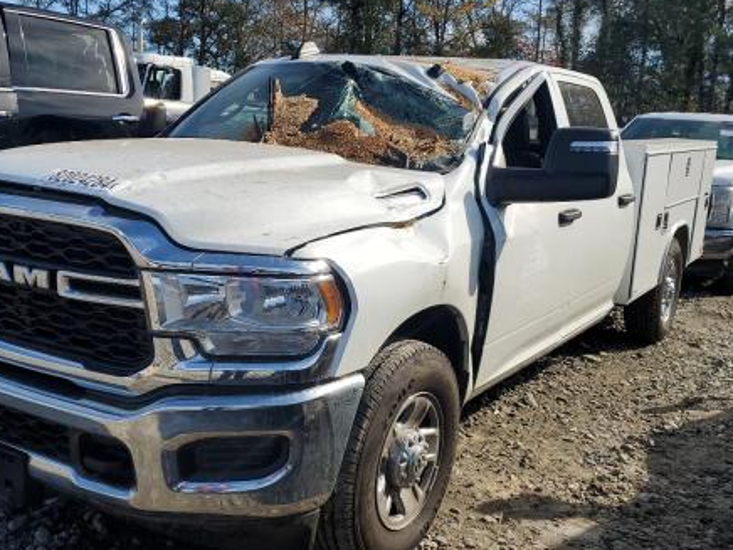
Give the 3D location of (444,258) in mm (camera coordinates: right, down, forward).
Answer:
(281, -60, 3144)

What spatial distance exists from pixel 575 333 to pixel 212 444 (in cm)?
299

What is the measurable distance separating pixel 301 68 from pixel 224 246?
218 cm

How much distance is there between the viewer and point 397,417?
9.51 ft

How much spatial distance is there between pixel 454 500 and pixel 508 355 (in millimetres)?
699

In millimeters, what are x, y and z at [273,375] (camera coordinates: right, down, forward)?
(-263, 284, 2420)

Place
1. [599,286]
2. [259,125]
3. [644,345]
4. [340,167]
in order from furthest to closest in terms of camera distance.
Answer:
[644,345] > [599,286] > [259,125] > [340,167]

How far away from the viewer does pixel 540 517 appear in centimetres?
372

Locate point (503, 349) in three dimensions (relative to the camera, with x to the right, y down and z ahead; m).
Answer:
(0.61, 0.33, 3.87)

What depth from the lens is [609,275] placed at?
17.1ft

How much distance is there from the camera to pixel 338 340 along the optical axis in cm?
253

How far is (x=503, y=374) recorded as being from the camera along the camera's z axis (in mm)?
4014

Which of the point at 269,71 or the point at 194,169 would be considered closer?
the point at 194,169

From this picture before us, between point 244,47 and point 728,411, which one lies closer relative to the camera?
point 728,411

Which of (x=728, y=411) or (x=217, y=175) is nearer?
(x=217, y=175)

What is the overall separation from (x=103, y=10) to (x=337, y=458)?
3876 centimetres

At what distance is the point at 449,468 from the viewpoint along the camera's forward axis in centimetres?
331

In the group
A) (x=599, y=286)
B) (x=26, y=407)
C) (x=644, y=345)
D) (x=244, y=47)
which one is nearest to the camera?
(x=26, y=407)

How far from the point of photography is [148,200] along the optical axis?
2531mm

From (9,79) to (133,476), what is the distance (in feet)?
15.1

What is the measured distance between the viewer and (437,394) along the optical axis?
10.2ft

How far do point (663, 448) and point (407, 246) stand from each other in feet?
8.14

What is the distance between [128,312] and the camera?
245 centimetres
